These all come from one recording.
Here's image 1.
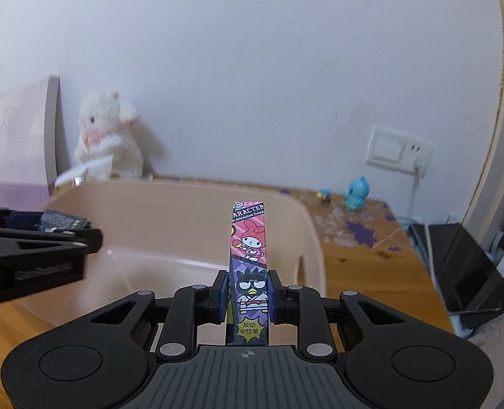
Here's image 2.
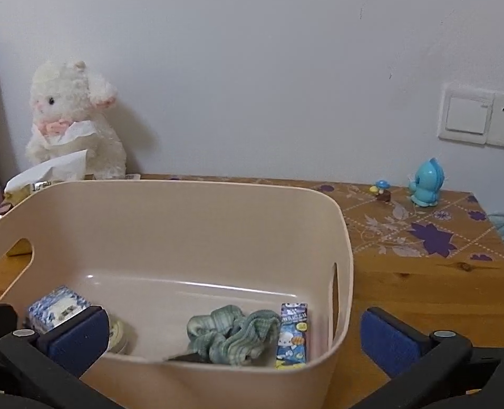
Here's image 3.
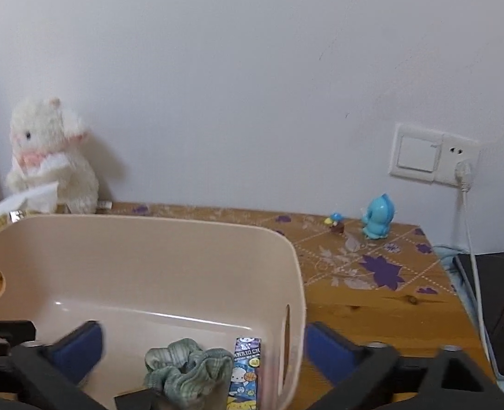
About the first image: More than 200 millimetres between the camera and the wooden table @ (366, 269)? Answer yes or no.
yes
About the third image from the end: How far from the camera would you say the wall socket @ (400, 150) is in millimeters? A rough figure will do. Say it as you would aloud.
four hundred eighty-eight millimetres
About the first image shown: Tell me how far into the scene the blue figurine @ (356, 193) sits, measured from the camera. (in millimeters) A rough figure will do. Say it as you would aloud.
four hundred eighty-four millimetres
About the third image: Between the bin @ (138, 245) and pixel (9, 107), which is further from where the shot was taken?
pixel (9, 107)
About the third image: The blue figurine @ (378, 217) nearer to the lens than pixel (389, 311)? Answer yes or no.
no
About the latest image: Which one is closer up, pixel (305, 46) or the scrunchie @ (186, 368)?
the scrunchie @ (186, 368)
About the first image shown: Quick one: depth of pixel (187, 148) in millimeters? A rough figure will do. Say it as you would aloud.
five hundred forty millimetres
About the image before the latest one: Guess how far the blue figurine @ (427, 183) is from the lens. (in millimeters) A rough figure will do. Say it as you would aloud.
five hundred thirty-one millimetres
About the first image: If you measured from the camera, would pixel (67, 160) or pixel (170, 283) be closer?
pixel (170, 283)
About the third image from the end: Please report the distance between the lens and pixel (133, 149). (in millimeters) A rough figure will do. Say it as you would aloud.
four hundred eighty millimetres
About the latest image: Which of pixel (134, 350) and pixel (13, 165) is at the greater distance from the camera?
pixel (13, 165)
